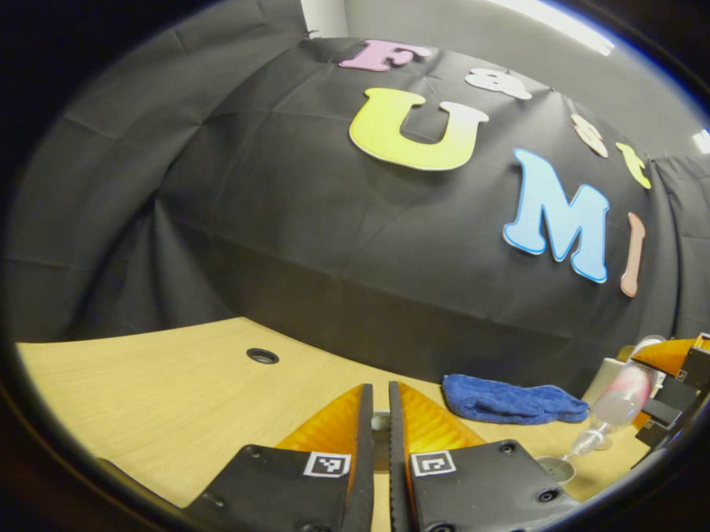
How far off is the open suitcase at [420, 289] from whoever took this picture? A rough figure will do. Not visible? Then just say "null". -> null
Where in the image do you see any cloth, and how far from the camera (in m)? Not visible? Then just say "null". -> [514, 399], 0.35m
